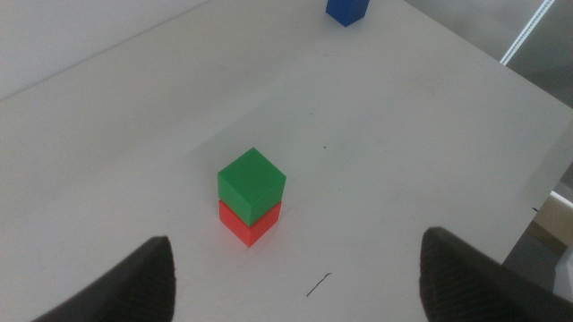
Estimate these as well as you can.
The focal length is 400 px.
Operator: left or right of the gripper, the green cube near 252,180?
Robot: Left.
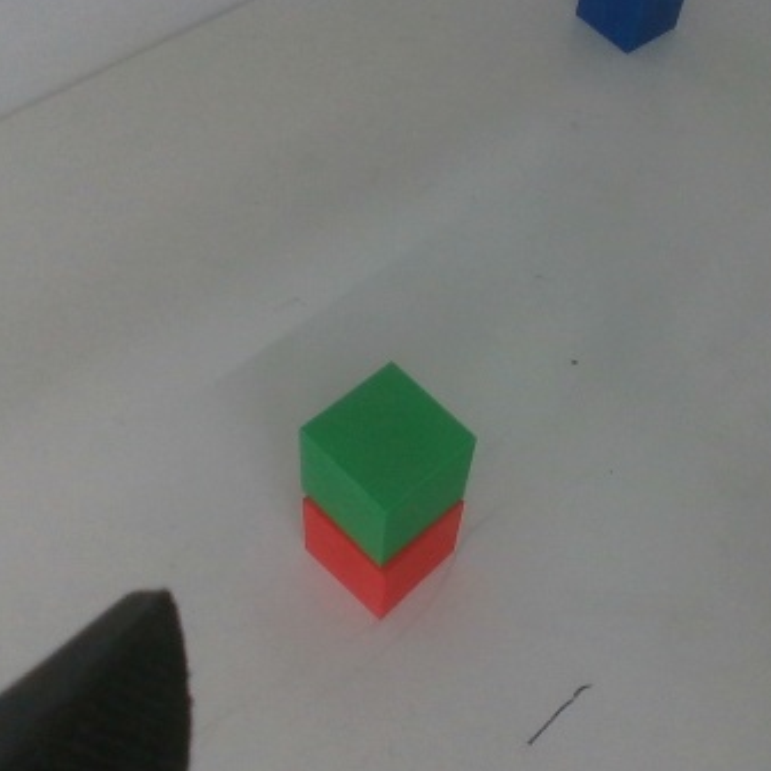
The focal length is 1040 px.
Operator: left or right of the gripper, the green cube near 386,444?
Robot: Left.
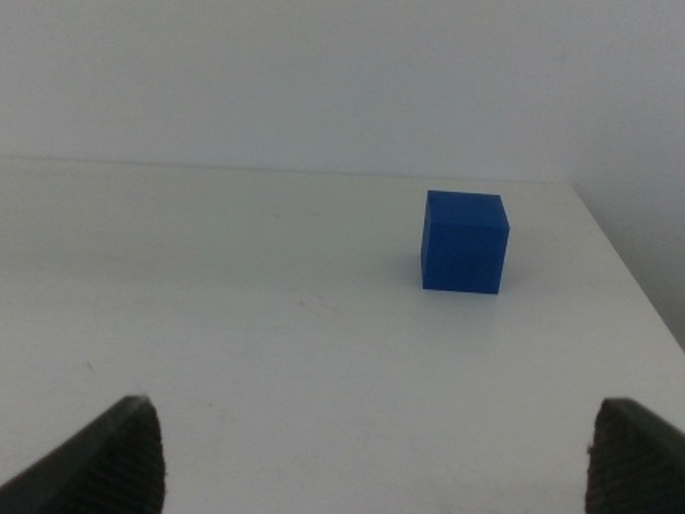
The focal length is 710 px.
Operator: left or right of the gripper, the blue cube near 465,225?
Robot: Right.
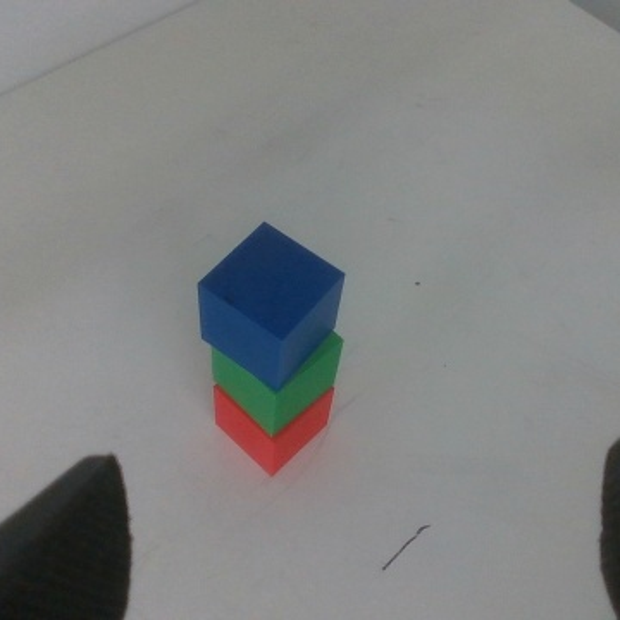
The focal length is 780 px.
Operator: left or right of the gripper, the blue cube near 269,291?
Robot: Left.
